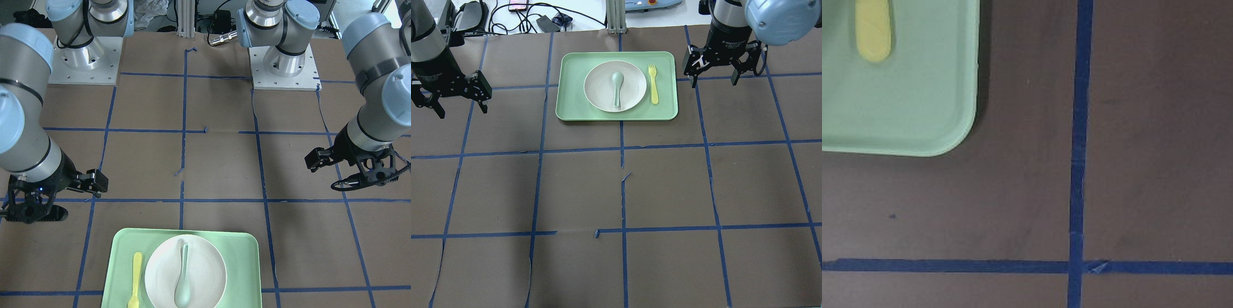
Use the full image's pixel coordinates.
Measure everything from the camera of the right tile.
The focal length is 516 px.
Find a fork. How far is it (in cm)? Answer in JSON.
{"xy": [870, 11], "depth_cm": 33.4}
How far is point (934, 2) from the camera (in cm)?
33.4
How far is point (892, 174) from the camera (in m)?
0.361
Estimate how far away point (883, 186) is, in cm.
36.4
